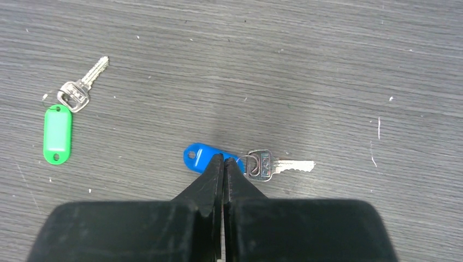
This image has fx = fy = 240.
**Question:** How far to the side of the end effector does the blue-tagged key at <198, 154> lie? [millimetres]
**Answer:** left: 20

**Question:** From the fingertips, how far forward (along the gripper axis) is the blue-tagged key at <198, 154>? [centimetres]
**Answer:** 2.4

